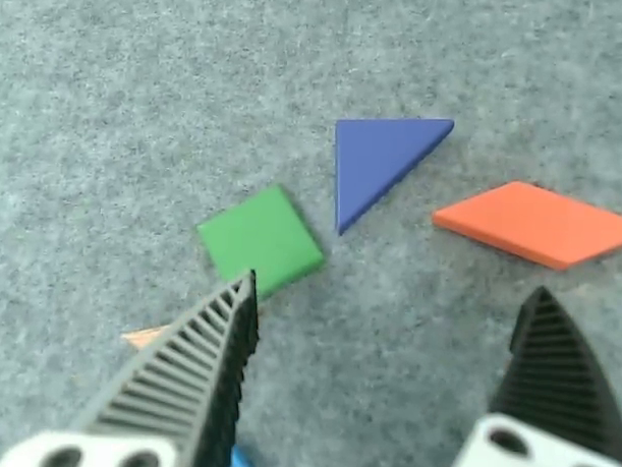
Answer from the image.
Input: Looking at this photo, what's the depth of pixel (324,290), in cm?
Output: About 16cm from the camera.
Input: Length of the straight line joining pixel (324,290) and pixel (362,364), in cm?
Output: Straight line: 3cm.
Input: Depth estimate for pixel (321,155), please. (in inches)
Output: 7in from the camera.
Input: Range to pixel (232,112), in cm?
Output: Its depth is about 19cm.
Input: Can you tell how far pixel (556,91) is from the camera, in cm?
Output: Looks like 19cm.
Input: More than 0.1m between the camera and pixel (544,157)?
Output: Yes
